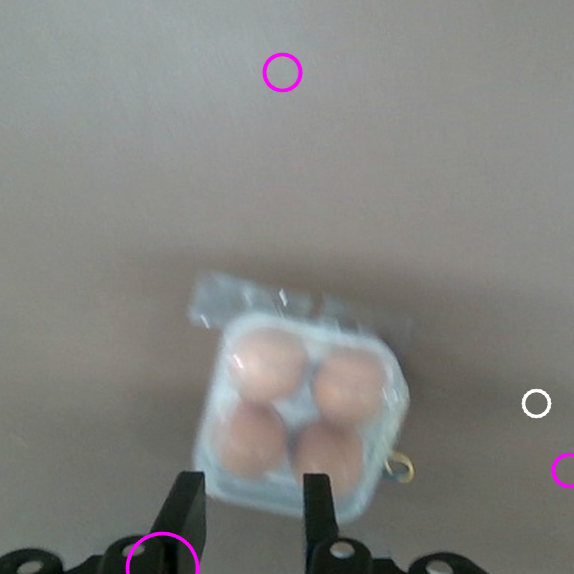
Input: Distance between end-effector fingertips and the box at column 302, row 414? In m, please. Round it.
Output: 0.16 meters.
